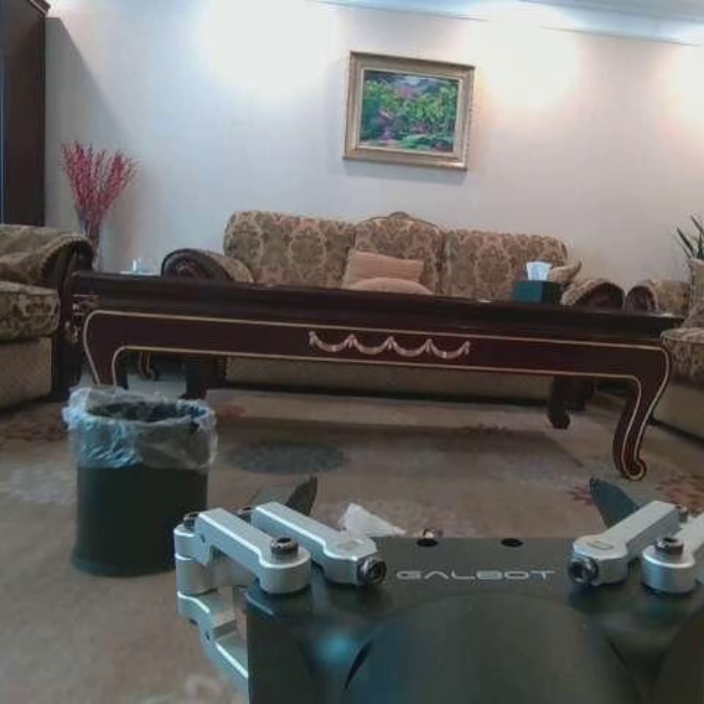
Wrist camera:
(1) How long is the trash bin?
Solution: roughly 344 mm
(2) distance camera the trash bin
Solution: roughly 927 mm
